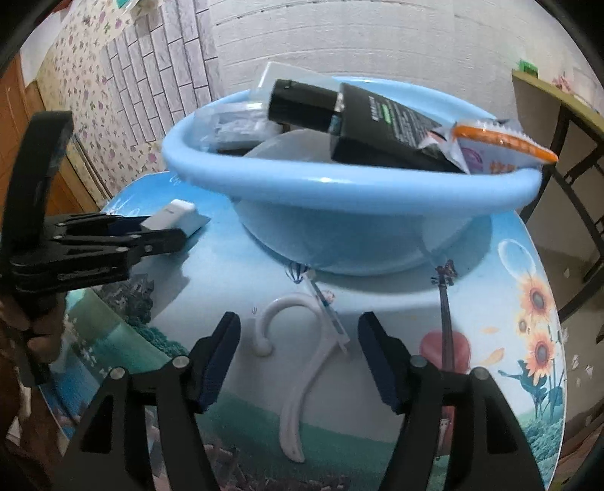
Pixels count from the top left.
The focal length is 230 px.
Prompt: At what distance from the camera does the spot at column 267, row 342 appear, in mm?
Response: Estimated at 124 millimeters.

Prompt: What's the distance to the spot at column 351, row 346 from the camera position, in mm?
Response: It's about 118 millimeters away.

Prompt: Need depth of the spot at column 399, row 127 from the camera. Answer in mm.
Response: 89 millimeters from the camera.

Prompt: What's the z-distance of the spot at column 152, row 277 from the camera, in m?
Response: Depth: 0.167 meters.

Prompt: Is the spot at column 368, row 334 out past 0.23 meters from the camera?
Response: no

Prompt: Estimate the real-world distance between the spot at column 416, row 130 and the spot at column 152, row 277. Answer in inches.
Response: Approximately 8.3 inches.

